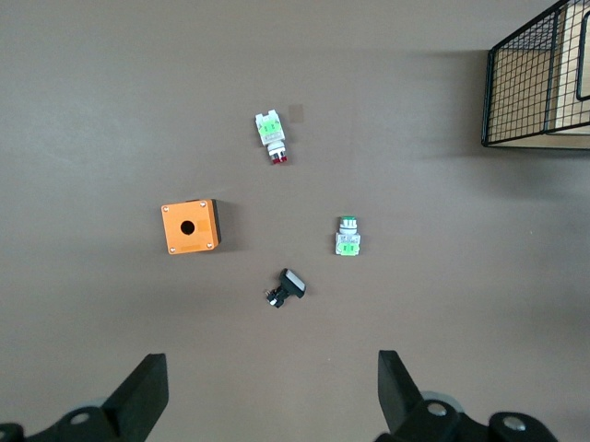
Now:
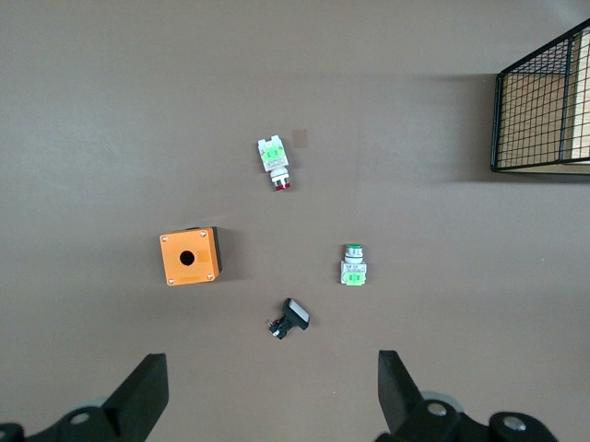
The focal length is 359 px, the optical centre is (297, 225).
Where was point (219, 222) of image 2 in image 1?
[219, 195]
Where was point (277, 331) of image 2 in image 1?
[275, 300]
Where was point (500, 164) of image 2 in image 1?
[490, 138]
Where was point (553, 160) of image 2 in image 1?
[538, 131]
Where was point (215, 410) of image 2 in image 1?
[215, 375]
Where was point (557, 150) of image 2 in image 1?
[542, 121]
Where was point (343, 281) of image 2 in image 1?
[337, 251]
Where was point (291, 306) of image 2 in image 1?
[288, 275]
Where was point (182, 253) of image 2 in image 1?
[183, 223]
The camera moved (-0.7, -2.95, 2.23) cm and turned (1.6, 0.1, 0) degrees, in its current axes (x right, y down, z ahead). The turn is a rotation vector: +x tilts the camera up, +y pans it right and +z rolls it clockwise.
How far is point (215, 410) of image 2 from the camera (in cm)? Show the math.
In image 1: (215, 375)
Lens distortion: small
With the camera's turn undone = (215, 375) rotated by (-1.6, -0.1, 0) degrees = (213, 387)
Shift in y = 387 - 410 = -23 px
Pixels from centre = 387 - 225 = 162 px
Depth = (focal length * move down - pixels from centre * move ahead) / shift = (359 * (-2.95) - 162 * 2.23) / (-23) = (-1059.05 - 361.26) / (-23) = -1420.31 / (-23) = 61.8 cm
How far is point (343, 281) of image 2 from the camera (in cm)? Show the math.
In image 1: (337, 251)
Lens distortion: small
With the camera's turn undone = (337, 251) rotated by (-1.6, -0.1, 0) degrees = (336, 261)
Shift in y = 261 - 281 = -20 px
Pixels from centre = 261 - 225 = 36 px
Depth = (focal length * move down - pixels from centre * move ahead) / shift = (359 * (-2.95) - 36 * 2.23) / (-20) = (-1059.05 - 80.28) / (-20) = -1139.33 / (-20) = 57.0 cm
